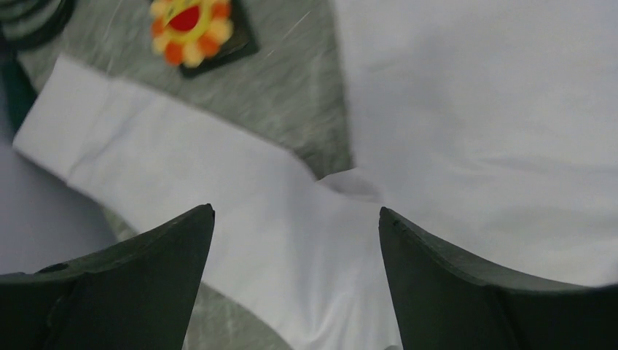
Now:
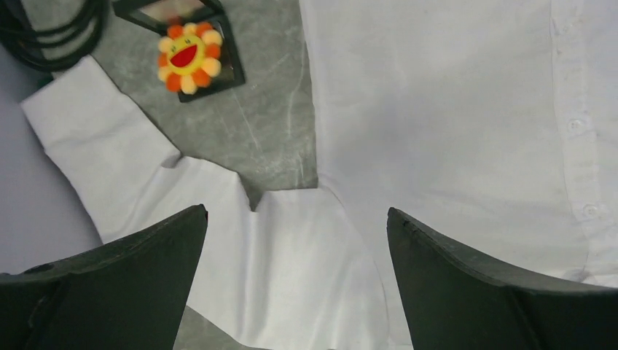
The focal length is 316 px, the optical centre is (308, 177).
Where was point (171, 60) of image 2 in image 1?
[169, 24]
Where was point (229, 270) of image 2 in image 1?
[254, 271]
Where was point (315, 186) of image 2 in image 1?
[349, 167]
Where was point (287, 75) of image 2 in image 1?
[308, 38]
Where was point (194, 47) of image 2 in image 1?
[196, 7]
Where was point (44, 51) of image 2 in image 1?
[5, 26]
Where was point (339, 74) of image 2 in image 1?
[371, 32]
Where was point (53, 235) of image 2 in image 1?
[40, 249]
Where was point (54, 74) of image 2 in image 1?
[21, 58]
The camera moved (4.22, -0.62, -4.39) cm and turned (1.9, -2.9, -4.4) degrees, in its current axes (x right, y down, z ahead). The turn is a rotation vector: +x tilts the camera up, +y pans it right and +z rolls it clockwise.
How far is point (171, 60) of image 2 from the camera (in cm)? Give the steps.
Same point in image 1: (169, 24)
Lens distortion: small
Without the rotation = (169, 24) rotated by (-1.9, 2.9, 4.4) degrees = (201, 30)
Shift in x = 201 - 171 = 30 px
Pixels from centre = 201 - 308 = -107 px
Depth = (focal length * move right - pixels from centre * move ahead) / shift = (316 * 4.22 - (-107) * (-4.39)) / 30 = (1333.52 - 469.73) / 30 = 863.79 / 30 = 28.8 cm
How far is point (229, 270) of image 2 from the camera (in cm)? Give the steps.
Same point in image 1: (254, 271)
Lens distortion: small
Without the rotation = (254, 271) rotated by (-1.9, 2.9, 4.4) degrees = (262, 278)
Shift in x = 262 - 229 = 33 px
Pixels from centre = 262 - 308 = -46 px
Depth = (focal length * move right - pixels from centre * move ahead) / shift = (316 * 4.22 - (-46) * (-4.39)) / 33 = (1333.52 - 201.94) / 33 = 1131.58 / 33 = 34.3 cm
